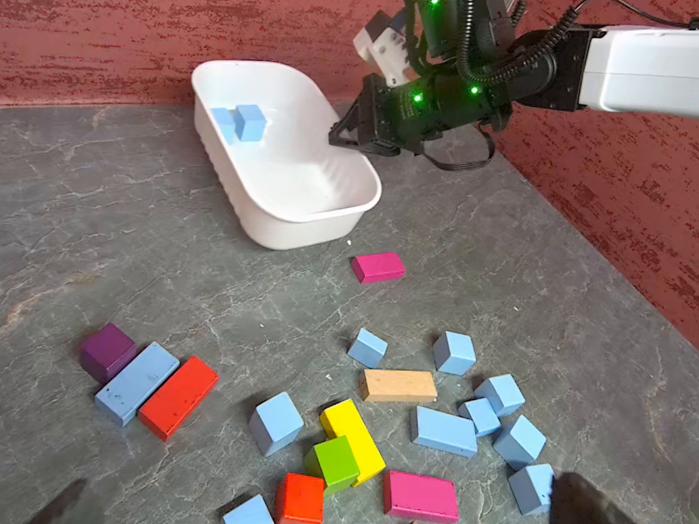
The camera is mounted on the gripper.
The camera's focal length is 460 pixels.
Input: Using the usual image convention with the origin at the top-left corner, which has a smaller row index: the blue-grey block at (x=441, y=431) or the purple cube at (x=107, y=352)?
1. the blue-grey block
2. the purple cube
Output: 2
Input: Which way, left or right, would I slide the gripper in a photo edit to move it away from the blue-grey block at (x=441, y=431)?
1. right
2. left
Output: 2
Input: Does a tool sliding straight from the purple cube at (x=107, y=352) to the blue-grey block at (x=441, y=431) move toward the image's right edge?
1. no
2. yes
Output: 2
